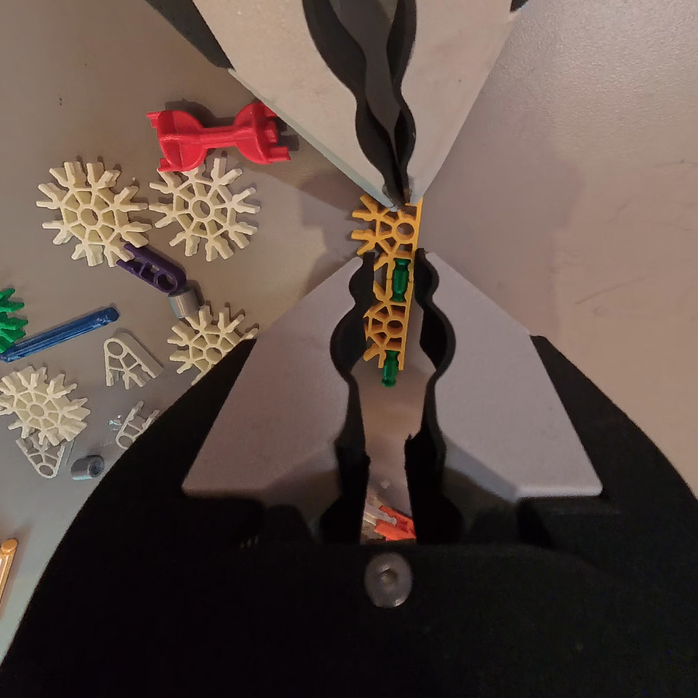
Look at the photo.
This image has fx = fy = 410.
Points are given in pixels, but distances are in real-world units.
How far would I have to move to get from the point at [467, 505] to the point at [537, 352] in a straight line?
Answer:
Straight line: 3.6 centimetres.
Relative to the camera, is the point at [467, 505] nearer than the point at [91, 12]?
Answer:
Yes
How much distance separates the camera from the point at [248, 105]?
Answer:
12.4 centimetres or so.
